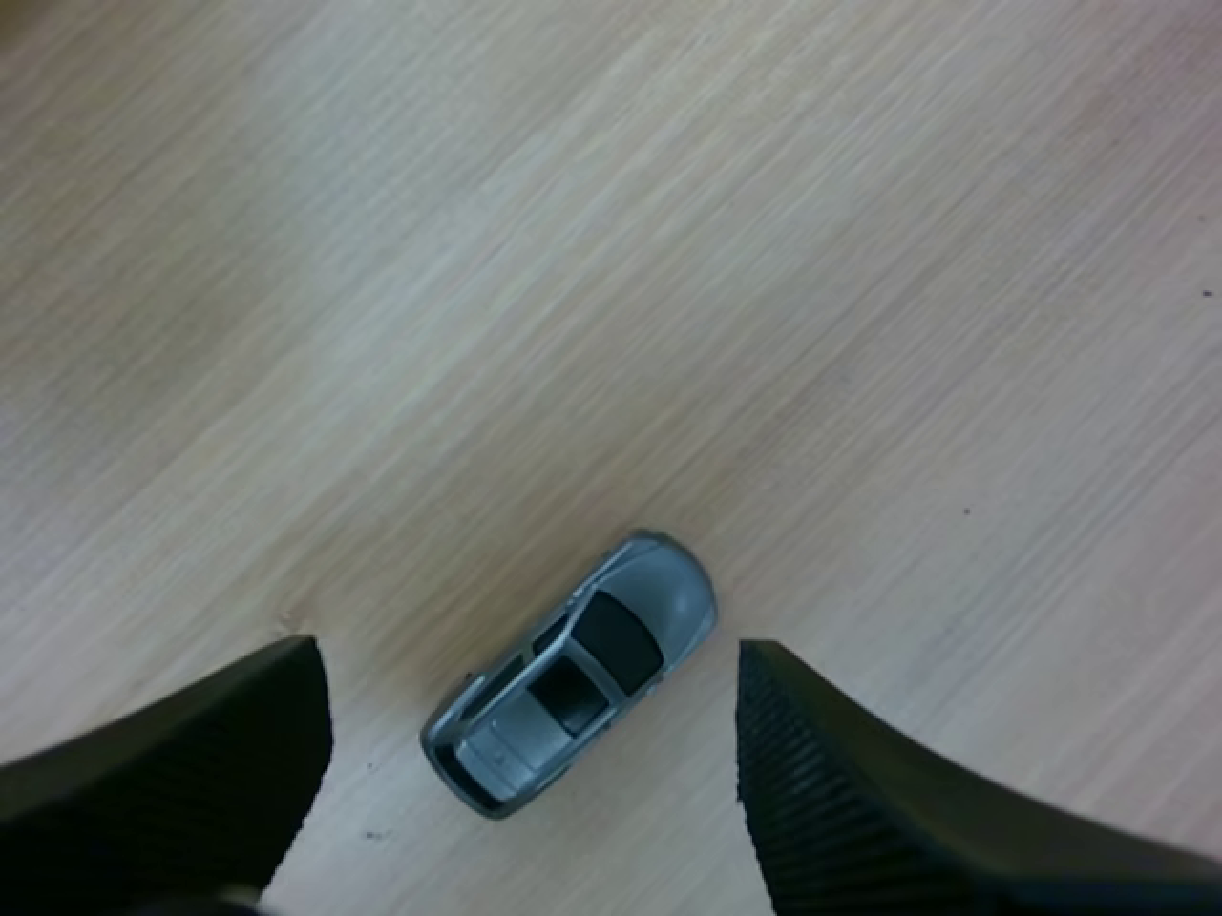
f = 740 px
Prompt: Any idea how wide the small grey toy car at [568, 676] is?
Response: 0.9 inches

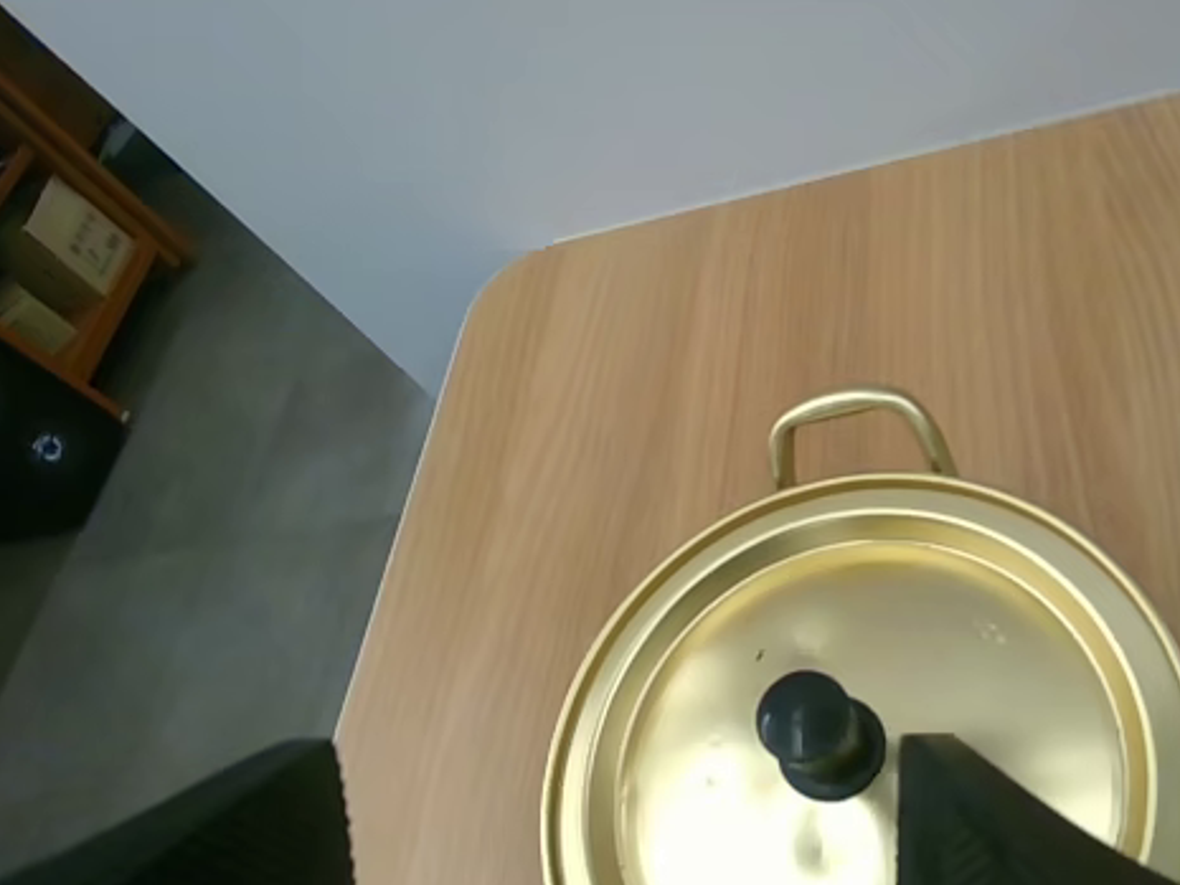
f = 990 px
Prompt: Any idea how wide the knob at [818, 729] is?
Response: 1.3 inches

